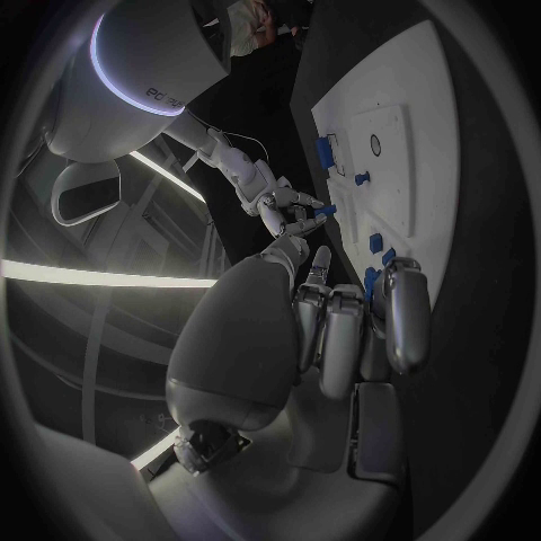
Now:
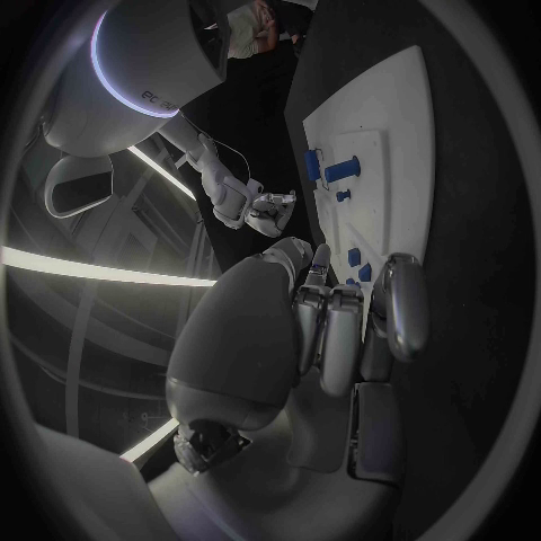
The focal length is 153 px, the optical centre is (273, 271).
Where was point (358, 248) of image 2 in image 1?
[380, 233]
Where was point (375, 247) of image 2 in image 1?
[400, 229]
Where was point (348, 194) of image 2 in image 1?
[367, 176]
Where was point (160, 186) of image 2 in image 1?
[169, 191]
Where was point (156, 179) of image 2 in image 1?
[164, 185]
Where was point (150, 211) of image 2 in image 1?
[160, 216]
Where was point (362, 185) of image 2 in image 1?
[383, 164]
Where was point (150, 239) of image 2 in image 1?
[162, 244]
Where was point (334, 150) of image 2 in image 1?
[348, 133]
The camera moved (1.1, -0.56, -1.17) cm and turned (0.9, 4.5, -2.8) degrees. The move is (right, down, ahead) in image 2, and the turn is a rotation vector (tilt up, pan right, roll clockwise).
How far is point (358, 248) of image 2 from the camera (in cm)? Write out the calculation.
Match in image 1: (380, 233)
Lens distortion: too large to triangulate
Depth by eye ≈ 20.9 cm
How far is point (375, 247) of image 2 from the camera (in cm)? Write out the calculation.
Match in image 1: (400, 229)
Lens distortion: too large to triangulate
Depth by eye ≈ 15.6 cm
